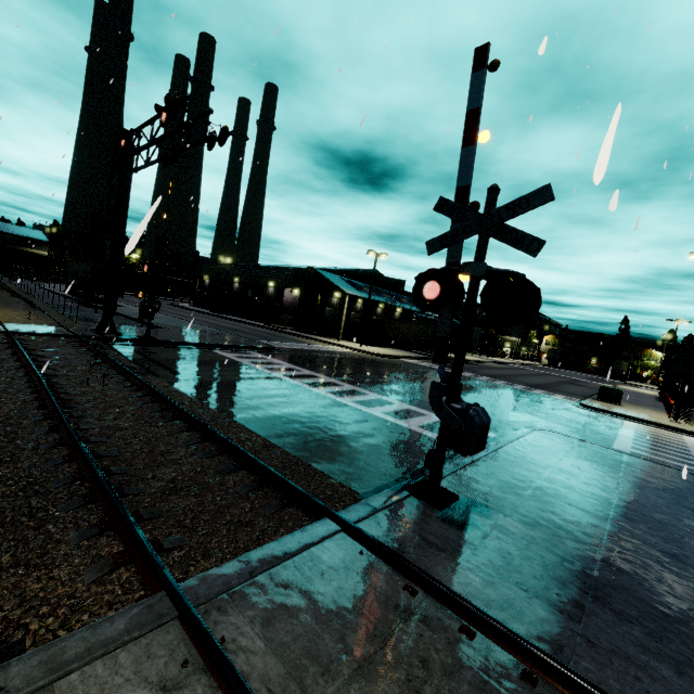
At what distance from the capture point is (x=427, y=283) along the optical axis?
5883mm

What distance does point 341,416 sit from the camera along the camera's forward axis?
416 inches

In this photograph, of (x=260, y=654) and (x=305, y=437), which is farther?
(x=305, y=437)

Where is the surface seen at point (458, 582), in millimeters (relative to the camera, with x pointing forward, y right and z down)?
(3922, 1256, 2666)

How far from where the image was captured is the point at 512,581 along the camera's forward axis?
4.10 meters

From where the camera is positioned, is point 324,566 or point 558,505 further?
point 558,505

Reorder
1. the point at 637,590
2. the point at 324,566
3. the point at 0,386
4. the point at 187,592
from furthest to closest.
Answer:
the point at 0,386, the point at 637,590, the point at 324,566, the point at 187,592

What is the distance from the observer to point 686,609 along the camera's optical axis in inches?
163

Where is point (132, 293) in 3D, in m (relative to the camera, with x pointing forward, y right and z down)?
(74.56, -46.02, -11.53)

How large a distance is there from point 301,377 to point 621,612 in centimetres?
1285

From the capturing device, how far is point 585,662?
3.18 m

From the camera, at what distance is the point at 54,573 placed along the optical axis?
10.9 feet

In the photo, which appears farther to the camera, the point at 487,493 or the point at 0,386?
the point at 0,386

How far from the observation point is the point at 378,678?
271cm

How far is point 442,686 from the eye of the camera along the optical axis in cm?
273

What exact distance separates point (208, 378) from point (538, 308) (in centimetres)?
1075

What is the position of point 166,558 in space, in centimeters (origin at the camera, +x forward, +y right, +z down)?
(365, -190, 223)

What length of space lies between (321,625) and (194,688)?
1.07 m

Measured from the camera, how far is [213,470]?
573 centimetres

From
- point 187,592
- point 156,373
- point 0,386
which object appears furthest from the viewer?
point 156,373

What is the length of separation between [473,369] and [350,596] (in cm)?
3567

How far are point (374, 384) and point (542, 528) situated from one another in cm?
1189

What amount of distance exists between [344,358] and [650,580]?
21856mm
